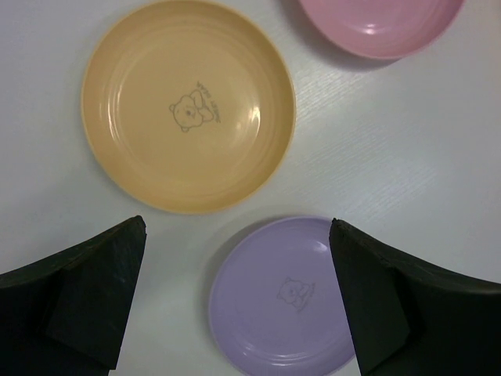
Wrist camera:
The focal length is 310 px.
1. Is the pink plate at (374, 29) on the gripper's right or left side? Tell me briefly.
Hmm, right.
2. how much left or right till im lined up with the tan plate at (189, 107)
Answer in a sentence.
That's 56 mm left.
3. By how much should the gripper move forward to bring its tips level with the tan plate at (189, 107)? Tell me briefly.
Approximately 177 mm.
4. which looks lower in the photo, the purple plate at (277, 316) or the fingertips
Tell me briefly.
In the photo, the purple plate at (277, 316) appears lower than the fingertips.
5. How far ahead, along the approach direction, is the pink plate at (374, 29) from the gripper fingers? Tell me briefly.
About 254 mm along the axis.
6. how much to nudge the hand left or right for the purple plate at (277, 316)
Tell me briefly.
35 mm right, approximately.
